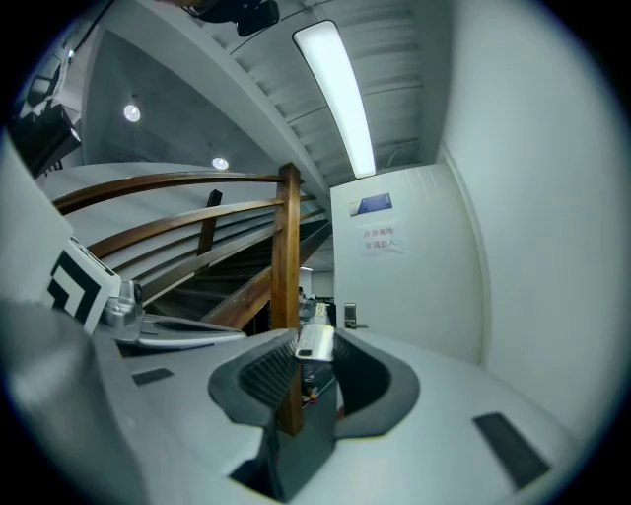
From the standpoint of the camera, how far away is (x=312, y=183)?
1504 mm

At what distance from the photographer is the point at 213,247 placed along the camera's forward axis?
1.82 metres

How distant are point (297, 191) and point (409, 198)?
2.860ft

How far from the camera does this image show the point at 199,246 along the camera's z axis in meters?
1.68

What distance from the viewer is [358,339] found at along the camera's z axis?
8.0 centimetres

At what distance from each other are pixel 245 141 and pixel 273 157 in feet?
2.98

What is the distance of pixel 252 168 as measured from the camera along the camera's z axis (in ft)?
6.58

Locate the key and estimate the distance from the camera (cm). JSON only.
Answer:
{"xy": [315, 340], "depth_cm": 9.5}

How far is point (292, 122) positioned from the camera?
3.282 ft

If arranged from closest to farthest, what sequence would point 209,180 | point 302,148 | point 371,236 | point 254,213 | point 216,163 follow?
point 209,180 < point 371,236 < point 302,148 < point 216,163 < point 254,213

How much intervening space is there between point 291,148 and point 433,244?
1.22 meters

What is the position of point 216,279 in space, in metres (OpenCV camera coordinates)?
(-0.920, 0.234, 1.210)

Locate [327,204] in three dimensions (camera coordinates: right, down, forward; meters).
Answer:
(0.148, -0.657, 1.917)

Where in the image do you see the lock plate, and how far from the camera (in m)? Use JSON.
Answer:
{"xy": [350, 316], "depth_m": 0.856}

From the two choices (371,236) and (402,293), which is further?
(371,236)

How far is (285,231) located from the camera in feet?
3.47

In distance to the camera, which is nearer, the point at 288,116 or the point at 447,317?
the point at 447,317

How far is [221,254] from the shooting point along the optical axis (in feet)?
2.00

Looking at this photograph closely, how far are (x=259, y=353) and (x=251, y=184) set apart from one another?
9.913ft
